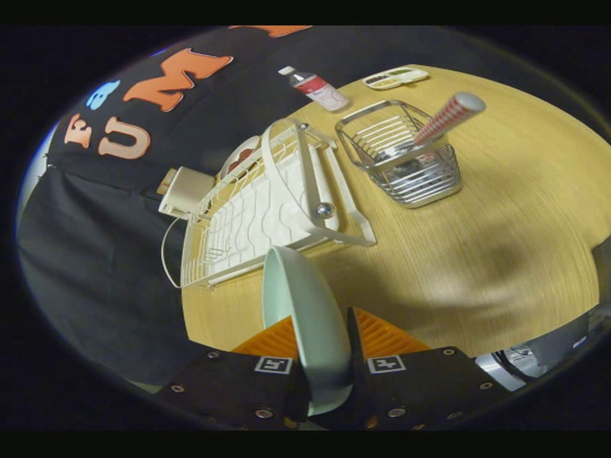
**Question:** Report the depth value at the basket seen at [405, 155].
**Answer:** roughly 5.0 inches

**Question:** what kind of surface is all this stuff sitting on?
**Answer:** it's sitting on a light wood-look tabletop.

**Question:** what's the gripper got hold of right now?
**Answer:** a pale green dish

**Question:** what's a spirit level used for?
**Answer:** it's used to check whether a surface is perfectly horizontal or vertical.

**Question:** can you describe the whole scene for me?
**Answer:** a robot gripper is working at a table with a cream wire dish rack, a metal wire basket with a red and white handled item in it, and a bottle with a pinkish label. the gripper has a pale green dish between its fingers. black cloth hangs behind the table, with some big orange letters and a blue one on it.

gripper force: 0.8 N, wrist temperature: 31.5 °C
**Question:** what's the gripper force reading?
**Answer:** 0.8 N

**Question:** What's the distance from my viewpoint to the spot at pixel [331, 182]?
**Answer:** roughly 11.2 inches

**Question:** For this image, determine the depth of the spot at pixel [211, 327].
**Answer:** roughly 16.3 inches

